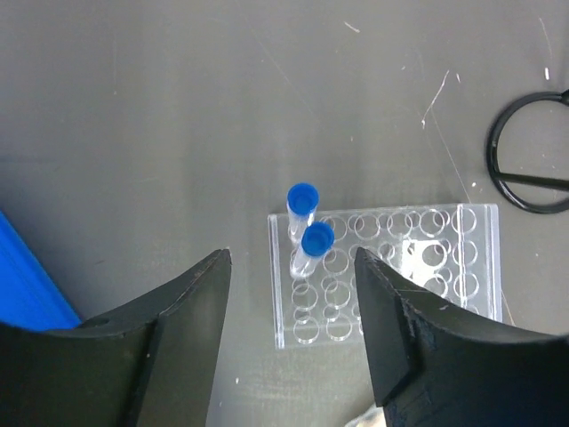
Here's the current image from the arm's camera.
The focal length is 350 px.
the blue cap located at (316, 242) distance to camera (centimetres): 14
